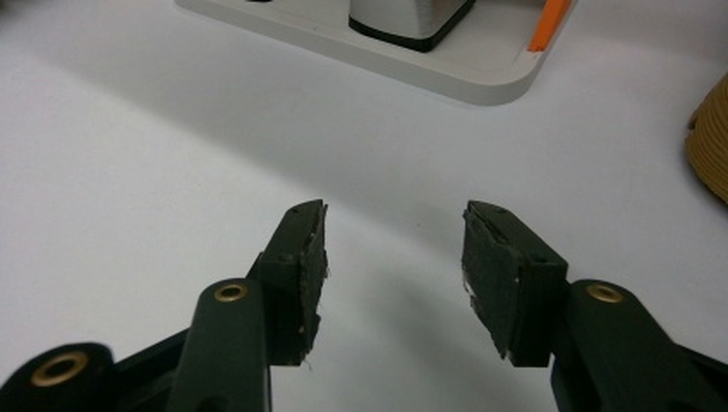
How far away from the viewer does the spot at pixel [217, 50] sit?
21.3 centimetres
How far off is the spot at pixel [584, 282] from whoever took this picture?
6.9 centimetres
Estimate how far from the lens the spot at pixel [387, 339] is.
12.2 centimetres
